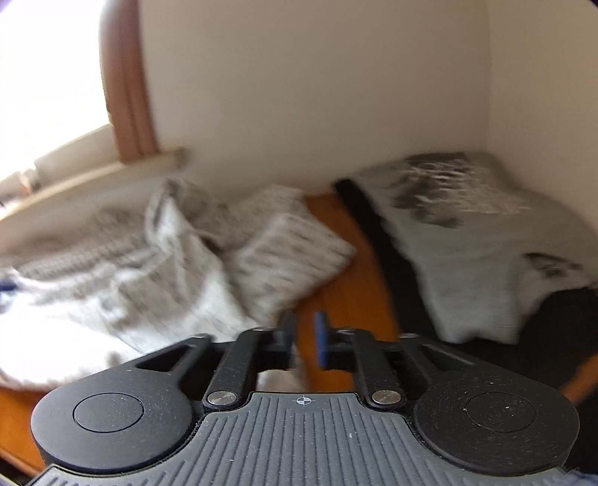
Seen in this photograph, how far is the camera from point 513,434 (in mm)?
36

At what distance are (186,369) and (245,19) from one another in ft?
1.47

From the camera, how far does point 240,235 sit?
0.32 metres

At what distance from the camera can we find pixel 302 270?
0.25 metres

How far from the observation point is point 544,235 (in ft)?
0.71

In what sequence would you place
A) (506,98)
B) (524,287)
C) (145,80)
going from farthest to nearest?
1. (506,98)
2. (145,80)
3. (524,287)

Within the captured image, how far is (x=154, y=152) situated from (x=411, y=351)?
441 mm

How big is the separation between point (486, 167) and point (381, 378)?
1.469 ft

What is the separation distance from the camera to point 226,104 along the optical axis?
37.1 cm

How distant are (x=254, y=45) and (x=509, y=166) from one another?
1.636ft

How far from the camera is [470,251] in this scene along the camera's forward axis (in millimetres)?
209

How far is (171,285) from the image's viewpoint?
259 mm

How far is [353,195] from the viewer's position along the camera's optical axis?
38.7 centimetres

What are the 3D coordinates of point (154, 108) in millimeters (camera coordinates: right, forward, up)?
(-230, 345, 215)

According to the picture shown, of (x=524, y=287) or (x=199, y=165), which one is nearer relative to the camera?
(x=524, y=287)

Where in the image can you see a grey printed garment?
(467, 239)

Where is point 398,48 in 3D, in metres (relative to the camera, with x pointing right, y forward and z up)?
(0.155, 0.362, 0.335)

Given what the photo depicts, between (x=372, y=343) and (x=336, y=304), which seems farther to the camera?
(x=336, y=304)

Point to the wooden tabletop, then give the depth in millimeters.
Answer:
(348,295), 245 millimeters
